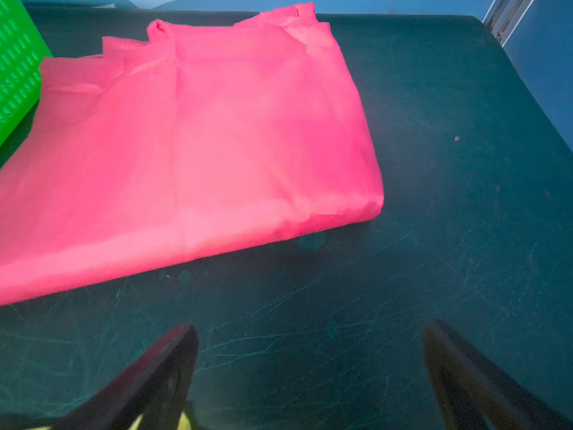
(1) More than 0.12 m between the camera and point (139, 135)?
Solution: Yep.
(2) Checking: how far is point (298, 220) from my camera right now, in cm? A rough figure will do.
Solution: 15 cm.
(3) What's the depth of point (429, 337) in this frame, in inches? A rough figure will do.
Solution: 4 in.
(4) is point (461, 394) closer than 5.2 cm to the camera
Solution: Nope.
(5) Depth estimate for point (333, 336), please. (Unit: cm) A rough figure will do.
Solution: 15 cm.
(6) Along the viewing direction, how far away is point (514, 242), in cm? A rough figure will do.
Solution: 17 cm.
